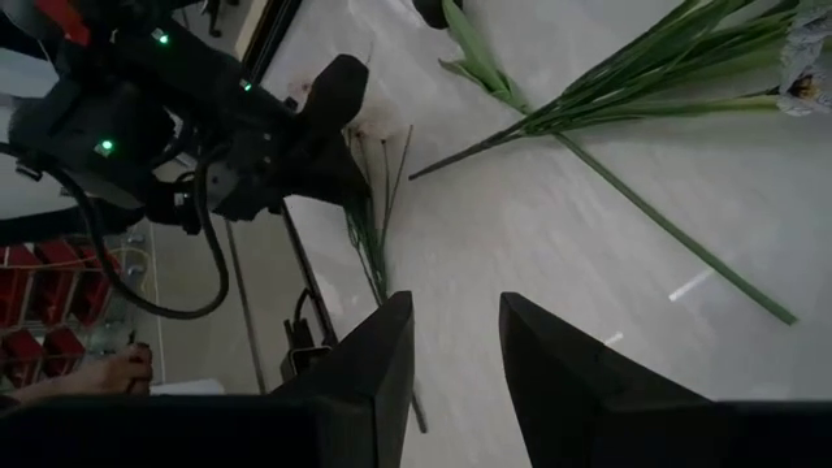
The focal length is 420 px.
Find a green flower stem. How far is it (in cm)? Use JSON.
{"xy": [770, 304], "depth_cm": 18.2}
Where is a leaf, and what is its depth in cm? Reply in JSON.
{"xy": [481, 65], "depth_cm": 29.9}
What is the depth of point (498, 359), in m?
0.277
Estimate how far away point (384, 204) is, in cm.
37.8
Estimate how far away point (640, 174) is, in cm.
22.6
